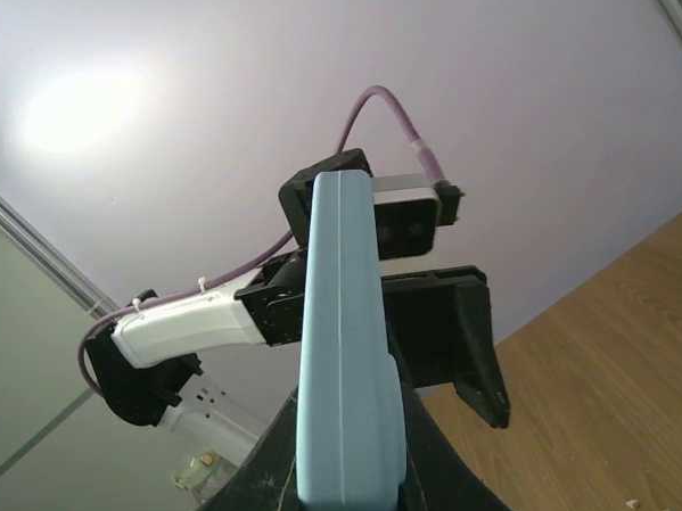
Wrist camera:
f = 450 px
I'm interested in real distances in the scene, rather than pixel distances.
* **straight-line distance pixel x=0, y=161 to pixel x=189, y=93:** 35.0 centimetres.
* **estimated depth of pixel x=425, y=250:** 25.3 centimetres.
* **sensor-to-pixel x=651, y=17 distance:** 64.2 centimetres.
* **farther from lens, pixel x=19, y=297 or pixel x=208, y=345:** Pixel x=19, y=297.
